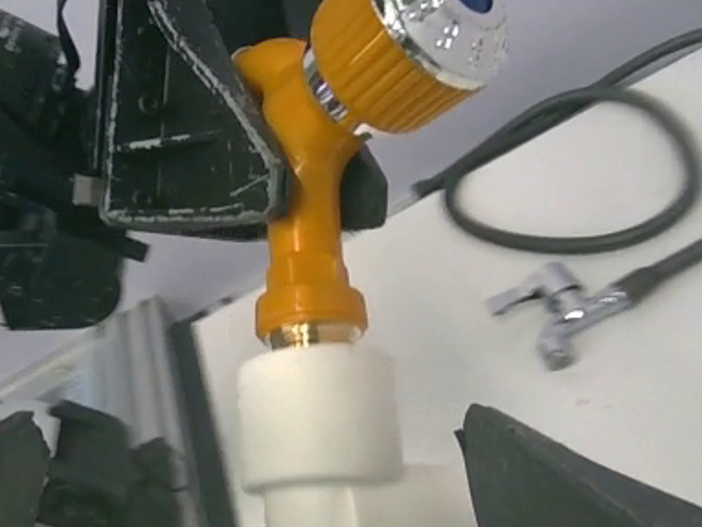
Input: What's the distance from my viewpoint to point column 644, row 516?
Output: about 0.092 m
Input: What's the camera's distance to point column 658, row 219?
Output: about 0.595 m
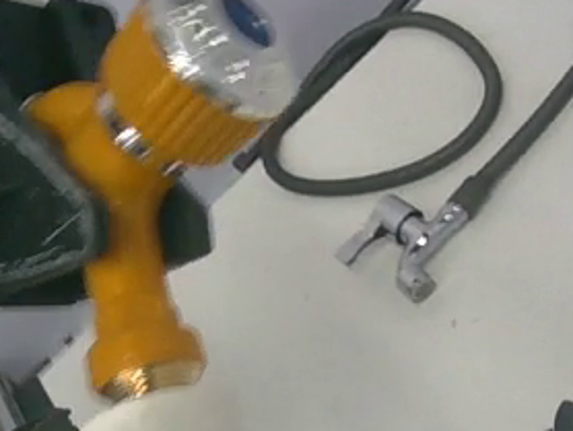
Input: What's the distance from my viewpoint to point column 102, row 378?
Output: about 0.173 m
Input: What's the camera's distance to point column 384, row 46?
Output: about 0.767 m
